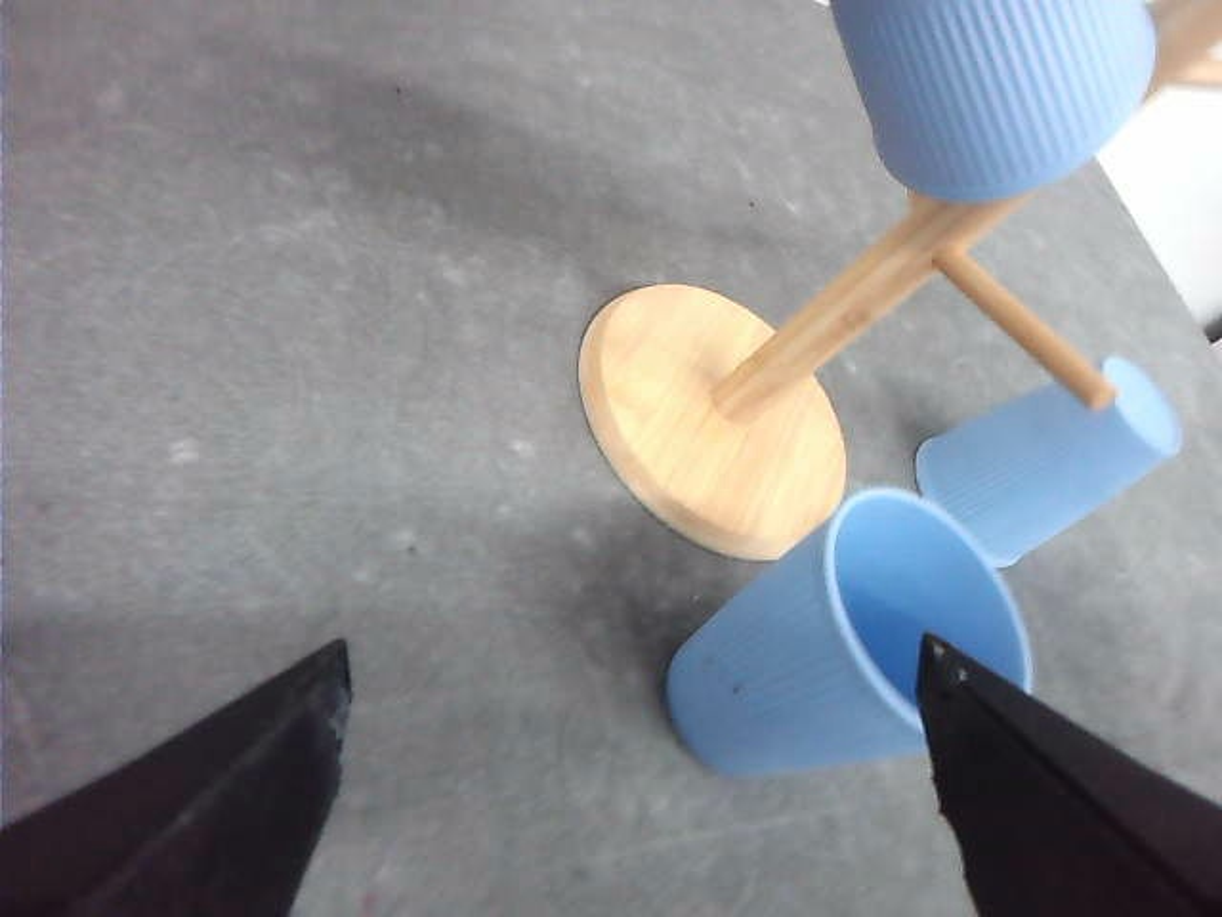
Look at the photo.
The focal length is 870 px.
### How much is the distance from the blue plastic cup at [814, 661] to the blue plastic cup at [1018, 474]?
250 millimeters

